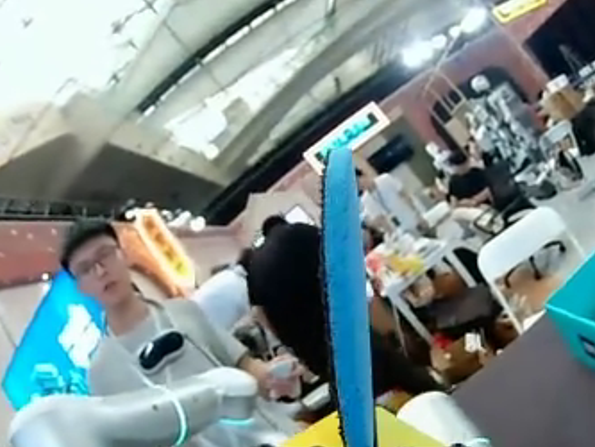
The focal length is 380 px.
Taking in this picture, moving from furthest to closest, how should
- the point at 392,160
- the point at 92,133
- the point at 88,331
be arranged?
1. the point at 392,160
2. the point at 92,133
3. the point at 88,331

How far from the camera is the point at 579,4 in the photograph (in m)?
3.876

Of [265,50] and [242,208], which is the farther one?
[242,208]

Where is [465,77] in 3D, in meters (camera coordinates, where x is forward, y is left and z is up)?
(5.574, -2.698, 2.551)

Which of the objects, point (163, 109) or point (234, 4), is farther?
point (163, 109)

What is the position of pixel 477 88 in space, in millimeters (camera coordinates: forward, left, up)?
(4082, -2143, 1748)

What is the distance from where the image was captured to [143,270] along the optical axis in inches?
192.89

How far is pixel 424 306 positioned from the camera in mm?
3108

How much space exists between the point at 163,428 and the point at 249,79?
20.885 ft

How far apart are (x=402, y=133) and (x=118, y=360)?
6125mm

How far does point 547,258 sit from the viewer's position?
2.576 metres

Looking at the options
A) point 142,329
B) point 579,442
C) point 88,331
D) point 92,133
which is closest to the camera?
point 579,442

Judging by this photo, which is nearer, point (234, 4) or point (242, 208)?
point (234, 4)

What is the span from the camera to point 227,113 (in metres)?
6.498

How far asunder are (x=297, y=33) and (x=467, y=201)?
166.05 inches

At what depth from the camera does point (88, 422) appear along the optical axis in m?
0.351

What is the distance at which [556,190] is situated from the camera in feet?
10.752

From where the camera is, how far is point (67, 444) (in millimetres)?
305

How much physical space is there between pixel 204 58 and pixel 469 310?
5018 mm

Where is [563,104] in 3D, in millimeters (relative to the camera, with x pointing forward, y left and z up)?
(3880, -3376, 1713)

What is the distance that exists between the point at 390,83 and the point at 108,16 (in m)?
4.848

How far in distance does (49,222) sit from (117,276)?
11.748 feet

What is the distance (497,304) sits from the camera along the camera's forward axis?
203.7 centimetres
